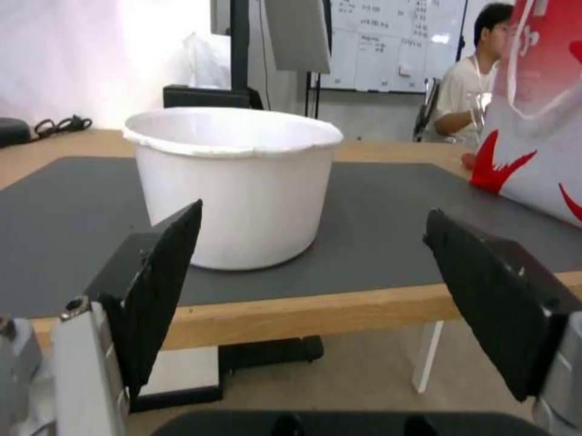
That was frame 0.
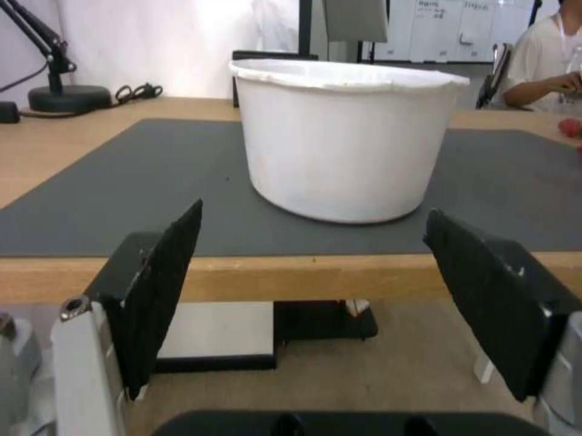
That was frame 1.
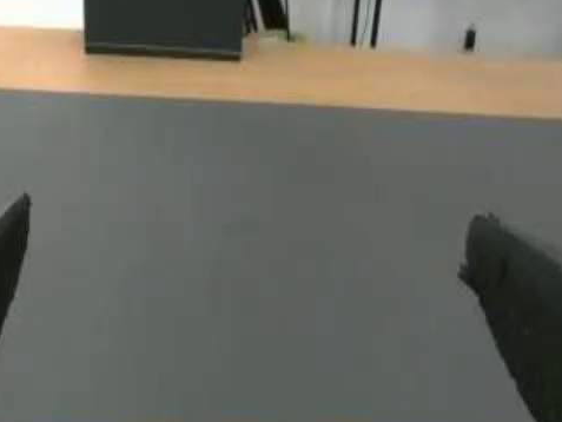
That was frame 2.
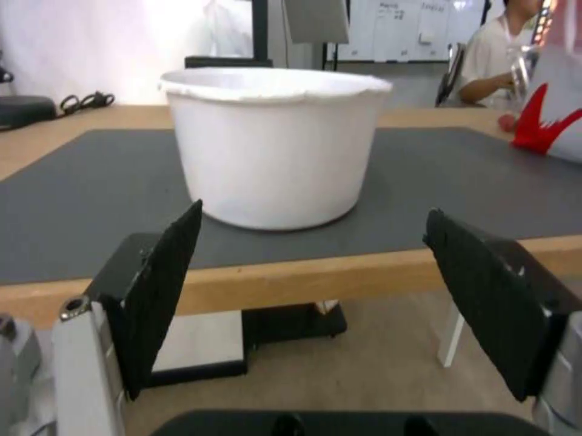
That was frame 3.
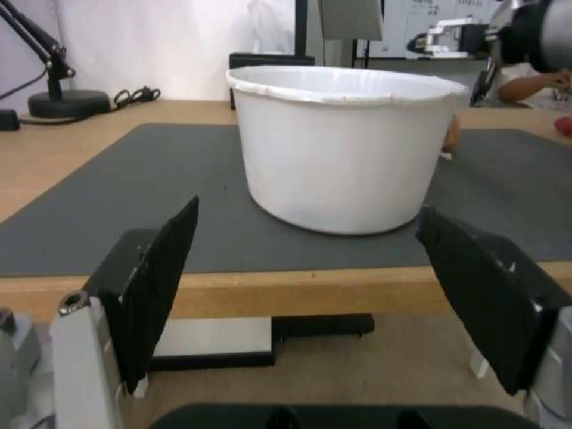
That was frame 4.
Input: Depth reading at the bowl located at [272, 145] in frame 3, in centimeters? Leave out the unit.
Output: 24.1
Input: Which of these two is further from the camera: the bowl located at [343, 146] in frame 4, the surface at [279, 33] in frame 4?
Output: surface at [279, 33] in frame 4
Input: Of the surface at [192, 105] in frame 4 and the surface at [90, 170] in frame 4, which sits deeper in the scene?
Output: surface at [192, 105] in frame 4
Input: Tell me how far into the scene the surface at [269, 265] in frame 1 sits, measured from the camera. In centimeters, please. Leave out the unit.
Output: 22.3
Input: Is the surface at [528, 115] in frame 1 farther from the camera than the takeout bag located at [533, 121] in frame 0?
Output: yes
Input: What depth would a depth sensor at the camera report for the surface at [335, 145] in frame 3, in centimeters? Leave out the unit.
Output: 25.8
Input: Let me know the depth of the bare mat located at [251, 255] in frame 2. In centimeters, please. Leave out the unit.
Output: 37.8
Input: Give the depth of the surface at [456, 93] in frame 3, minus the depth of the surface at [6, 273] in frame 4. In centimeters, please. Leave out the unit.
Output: 177.6
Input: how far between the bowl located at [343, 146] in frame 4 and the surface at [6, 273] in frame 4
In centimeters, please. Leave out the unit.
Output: 26.1
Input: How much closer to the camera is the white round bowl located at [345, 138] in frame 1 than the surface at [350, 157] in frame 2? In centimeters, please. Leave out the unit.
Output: 28.8
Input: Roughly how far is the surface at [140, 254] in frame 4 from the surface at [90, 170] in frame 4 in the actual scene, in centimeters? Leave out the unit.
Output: 34.4
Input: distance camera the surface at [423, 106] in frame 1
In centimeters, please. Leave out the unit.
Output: 23.7
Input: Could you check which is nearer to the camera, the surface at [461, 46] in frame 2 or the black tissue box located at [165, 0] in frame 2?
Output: black tissue box located at [165, 0] in frame 2
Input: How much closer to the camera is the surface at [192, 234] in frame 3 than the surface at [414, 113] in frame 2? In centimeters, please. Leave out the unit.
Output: 51.3
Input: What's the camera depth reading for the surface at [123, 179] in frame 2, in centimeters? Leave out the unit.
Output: 44.1
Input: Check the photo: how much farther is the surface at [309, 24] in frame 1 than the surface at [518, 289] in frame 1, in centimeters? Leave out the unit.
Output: 83.5
